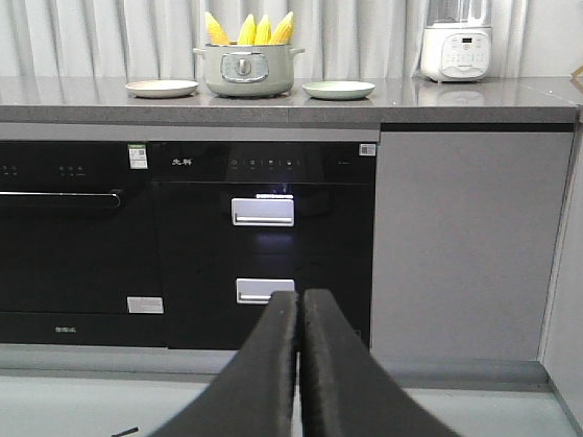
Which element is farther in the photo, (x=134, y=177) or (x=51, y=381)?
(x=51, y=381)

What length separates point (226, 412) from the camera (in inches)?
2.79

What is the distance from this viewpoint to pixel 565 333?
1300 millimetres

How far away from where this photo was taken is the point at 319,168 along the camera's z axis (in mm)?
1306

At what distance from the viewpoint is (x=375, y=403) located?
0.074 meters

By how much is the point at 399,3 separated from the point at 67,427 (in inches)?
63.98

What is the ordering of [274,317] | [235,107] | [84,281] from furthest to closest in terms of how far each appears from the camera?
[84,281] > [235,107] > [274,317]

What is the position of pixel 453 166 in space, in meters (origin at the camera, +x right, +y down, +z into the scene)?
(0.401, -0.130, 1.267)

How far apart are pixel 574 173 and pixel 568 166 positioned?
2.5cm

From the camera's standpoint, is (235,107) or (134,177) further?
(134,177)

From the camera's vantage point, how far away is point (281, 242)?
139.3 centimetres

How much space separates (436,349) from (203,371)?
0.687 metres

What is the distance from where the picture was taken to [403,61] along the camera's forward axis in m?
1.783

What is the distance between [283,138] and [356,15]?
0.693 m

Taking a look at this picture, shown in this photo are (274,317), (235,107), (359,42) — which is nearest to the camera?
(274,317)

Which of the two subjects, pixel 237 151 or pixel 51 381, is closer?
pixel 237 151

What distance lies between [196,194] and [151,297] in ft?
1.141

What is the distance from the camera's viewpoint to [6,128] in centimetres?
132.4

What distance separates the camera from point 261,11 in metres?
1.767

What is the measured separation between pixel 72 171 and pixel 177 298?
1.467 feet

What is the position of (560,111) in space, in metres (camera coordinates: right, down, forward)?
(0.628, -0.252, 1.190)

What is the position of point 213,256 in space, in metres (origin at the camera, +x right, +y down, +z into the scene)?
(-0.214, 0.103, 1.423)

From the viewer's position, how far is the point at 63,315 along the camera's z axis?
152.8 cm
